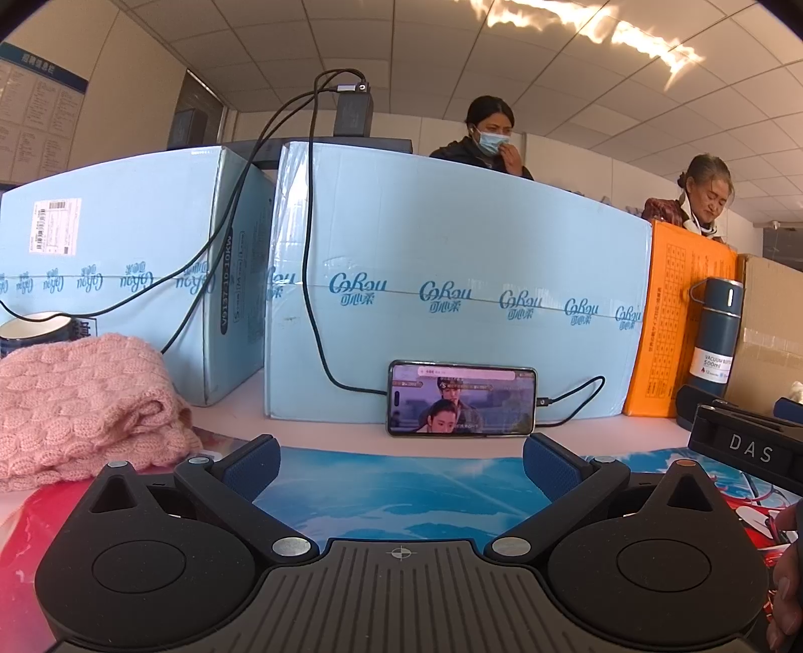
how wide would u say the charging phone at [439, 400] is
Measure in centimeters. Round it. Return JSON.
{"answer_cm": 7}
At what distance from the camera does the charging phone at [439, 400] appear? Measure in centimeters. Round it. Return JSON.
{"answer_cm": 37}
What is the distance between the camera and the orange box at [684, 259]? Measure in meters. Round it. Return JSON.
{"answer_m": 0.42}
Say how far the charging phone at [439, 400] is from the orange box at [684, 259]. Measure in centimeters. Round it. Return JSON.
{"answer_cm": 42}
